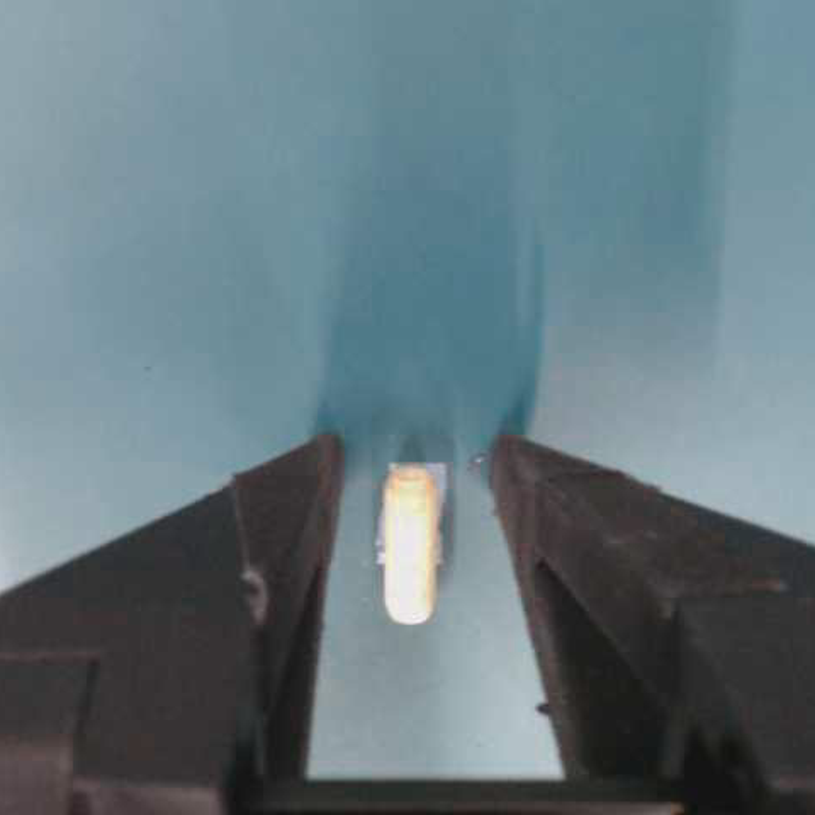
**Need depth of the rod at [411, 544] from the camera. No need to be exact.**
Maybe 6 inches.

